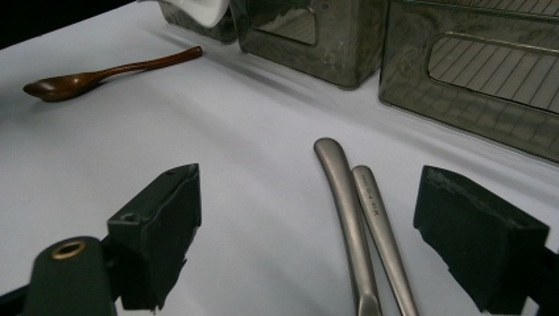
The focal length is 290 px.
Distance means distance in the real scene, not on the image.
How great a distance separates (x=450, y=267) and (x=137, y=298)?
3.23 inches

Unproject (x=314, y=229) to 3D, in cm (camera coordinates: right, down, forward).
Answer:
(1.9, 3.9, 15.6)

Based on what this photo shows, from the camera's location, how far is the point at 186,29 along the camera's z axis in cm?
38.4

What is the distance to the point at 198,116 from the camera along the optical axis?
0.804 ft

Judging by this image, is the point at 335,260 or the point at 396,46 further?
the point at 396,46

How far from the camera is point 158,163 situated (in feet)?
0.694

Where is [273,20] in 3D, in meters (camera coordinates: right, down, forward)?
(-0.005, -0.120, 0.249)

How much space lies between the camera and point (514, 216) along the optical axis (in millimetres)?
63

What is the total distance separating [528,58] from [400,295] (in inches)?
9.29

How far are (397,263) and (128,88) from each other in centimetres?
29.5

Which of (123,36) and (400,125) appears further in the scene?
(123,36)

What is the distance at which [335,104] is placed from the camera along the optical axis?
22.8 cm

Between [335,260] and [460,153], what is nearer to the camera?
[335,260]

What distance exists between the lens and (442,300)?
123mm

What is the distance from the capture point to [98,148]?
0.773 ft

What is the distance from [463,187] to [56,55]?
0.494 metres

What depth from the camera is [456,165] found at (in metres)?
0.171

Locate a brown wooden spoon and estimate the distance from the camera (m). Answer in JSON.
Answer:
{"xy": [67, 86], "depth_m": 0.295}
